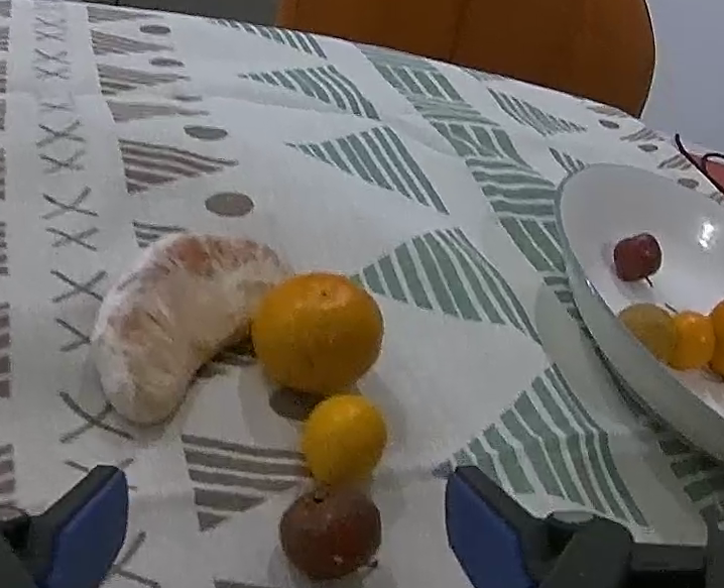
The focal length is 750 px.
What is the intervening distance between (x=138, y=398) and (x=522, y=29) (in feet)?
2.389

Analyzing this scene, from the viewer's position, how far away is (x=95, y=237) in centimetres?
24.7

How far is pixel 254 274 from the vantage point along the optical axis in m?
0.246

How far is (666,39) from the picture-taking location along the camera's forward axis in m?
1.174

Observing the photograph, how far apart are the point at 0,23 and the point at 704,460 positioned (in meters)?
0.411

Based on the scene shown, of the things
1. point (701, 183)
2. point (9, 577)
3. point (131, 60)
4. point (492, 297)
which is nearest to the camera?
point (9, 577)

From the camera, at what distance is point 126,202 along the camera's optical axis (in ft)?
0.880

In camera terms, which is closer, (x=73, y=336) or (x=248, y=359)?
(x=73, y=336)

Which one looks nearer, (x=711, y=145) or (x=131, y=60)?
(x=131, y=60)

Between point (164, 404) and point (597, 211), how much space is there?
233 millimetres

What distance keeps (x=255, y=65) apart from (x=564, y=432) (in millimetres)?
271

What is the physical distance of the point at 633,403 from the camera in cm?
28.2

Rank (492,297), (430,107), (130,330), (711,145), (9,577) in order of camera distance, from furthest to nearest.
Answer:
1. (711,145)
2. (430,107)
3. (492,297)
4. (130,330)
5. (9,577)

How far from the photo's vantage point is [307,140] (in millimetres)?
349

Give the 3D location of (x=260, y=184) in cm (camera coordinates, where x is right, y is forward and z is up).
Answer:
(-4.1, 29.9, 4.4)

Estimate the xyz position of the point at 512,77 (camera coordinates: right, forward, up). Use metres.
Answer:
(0.175, 0.821, 0.246)

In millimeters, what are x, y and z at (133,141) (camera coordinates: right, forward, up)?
(-92, 291, 62)

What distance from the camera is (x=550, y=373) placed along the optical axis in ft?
0.882

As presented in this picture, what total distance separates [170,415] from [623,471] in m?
0.156

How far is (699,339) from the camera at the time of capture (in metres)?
0.294

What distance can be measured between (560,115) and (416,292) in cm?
29.3

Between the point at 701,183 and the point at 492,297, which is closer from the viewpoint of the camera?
the point at 492,297

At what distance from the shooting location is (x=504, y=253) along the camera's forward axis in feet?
1.094
